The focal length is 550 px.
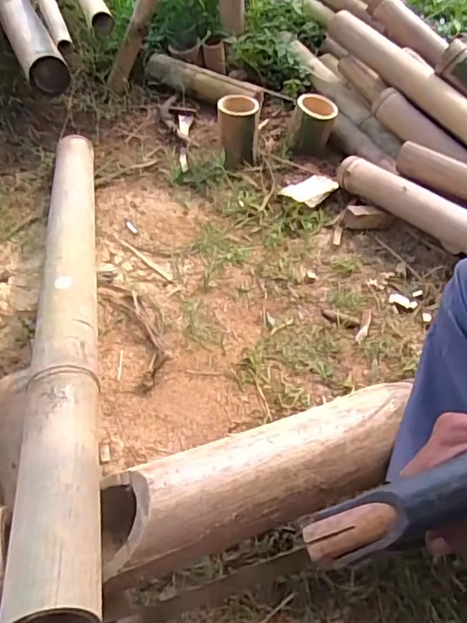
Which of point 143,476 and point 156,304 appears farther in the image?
point 156,304

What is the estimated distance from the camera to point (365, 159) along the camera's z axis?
3.238 feet

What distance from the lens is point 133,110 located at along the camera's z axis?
46.10 inches

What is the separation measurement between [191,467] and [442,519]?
23.1cm

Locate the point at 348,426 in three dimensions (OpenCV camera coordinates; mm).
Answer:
(114, 111, 541)

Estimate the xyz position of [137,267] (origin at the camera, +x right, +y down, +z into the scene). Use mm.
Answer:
(-151, -72, 874)

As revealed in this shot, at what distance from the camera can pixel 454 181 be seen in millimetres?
900

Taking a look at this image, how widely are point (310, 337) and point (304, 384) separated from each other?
0.277 feet

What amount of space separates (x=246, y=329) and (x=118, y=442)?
0.24 meters

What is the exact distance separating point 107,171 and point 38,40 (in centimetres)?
29.8

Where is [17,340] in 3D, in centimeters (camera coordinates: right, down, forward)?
(-28.7, 3.6, 75.4)

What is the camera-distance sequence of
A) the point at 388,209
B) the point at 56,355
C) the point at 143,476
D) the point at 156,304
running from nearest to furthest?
the point at 143,476, the point at 56,355, the point at 156,304, the point at 388,209

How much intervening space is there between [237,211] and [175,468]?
576 mm

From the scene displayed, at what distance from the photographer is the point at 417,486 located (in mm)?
330

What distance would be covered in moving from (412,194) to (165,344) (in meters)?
0.47

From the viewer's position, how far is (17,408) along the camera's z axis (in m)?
0.60

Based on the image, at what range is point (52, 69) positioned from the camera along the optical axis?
3.370 ft

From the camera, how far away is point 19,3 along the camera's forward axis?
117.4cm

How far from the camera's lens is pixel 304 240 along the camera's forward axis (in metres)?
0.94

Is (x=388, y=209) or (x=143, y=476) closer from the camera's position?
(x=143, y=476)

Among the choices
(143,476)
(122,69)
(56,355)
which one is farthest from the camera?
(122,69)

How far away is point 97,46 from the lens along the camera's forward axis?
119.5cm

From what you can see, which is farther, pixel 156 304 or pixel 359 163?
pixel 359 163
